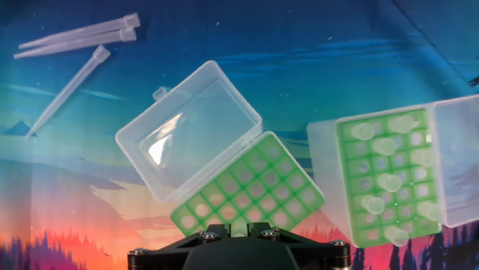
| the dotted-grid holder located at column 367, row 164 - width | 8.3 cm |
| the lid located at column 200, row 124 observed depth | 43.9 cm |
